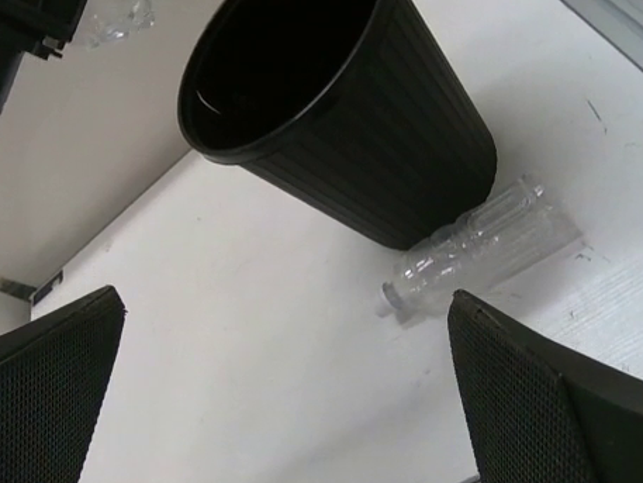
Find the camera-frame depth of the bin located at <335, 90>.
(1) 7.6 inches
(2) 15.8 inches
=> (2)
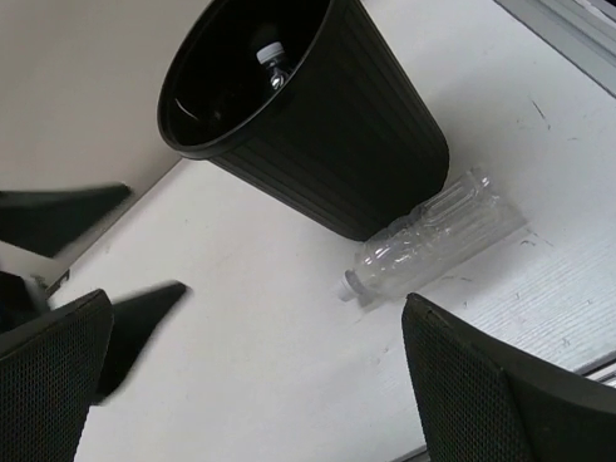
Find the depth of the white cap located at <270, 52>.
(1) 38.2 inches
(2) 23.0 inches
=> (2)
